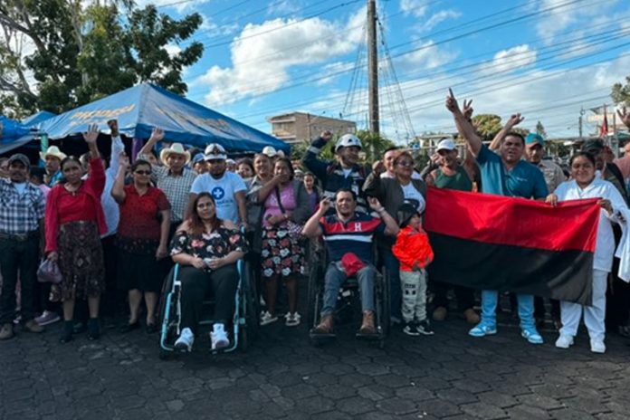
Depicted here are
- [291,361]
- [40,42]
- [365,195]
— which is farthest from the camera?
[40,42]

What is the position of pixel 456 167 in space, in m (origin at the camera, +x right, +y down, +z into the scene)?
(1.54, -0.46, 5.31)

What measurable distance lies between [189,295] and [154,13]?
17261 mm

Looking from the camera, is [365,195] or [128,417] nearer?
[128,417]

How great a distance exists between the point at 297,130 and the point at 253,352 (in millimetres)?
66312

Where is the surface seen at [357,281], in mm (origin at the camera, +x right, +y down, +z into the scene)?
(391, 646, 4445)

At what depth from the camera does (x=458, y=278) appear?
5000 mm

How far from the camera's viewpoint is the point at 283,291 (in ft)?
20.8

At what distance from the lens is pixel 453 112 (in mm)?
4520

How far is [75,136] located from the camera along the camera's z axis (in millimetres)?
10172

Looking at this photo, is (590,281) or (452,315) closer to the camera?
(590,281)

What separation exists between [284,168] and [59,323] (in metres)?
2.94

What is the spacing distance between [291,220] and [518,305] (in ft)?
7.82

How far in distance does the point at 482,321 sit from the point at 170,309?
2899 mm

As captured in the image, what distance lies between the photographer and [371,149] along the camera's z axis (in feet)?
51.9

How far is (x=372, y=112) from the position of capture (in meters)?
15.5

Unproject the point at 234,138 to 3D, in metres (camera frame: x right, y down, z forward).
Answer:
(-1.62, -1.44, 9.88)

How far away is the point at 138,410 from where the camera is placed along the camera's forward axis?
3.22 metres

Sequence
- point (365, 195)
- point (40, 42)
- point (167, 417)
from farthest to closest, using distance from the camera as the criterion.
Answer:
point (40, 42)
point (365, 195)
point (167, 417)

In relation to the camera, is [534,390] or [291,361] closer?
[534,390]

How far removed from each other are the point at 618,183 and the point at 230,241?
12.5 ft

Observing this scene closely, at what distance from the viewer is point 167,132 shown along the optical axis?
329 inches

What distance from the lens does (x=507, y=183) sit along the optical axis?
474cm
